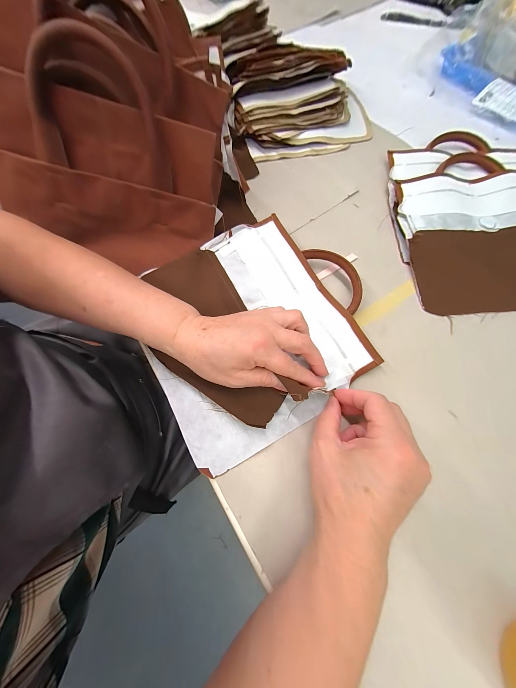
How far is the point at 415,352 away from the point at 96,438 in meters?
0.339

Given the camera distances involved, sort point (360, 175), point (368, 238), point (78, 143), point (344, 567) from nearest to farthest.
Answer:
point (344, 567)
point (78, 143)
point (368, 238)
point (360, 175)

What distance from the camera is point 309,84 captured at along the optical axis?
393 millimetres

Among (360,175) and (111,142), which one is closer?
(111,142)

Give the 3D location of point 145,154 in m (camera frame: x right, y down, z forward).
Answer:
(-0.126, -0.213, 0.250)

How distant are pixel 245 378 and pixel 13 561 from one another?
0.582 ft

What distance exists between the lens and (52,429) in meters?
0.175

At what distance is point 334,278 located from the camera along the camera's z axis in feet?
0.980

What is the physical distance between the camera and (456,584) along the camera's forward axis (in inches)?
7.25

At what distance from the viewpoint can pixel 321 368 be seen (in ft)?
0.755

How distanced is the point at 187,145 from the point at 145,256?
0.140 m

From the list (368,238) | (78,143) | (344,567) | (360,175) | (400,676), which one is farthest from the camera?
(360,175)

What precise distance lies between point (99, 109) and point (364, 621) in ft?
1.574

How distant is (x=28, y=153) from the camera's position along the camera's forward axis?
0.242m

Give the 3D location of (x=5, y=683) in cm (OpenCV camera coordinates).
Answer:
(-13.3, 17.8, 11.7)

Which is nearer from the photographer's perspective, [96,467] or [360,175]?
[96,467]

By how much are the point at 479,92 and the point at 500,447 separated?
64.6 cm

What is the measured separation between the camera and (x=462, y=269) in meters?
0.293

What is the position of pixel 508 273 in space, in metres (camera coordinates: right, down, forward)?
(0.325, -0.091, 0.290)

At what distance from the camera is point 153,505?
0.345 metres

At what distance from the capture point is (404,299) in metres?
0.285

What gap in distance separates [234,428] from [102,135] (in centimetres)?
34.2

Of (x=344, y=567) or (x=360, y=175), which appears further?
(x=360, y=175)
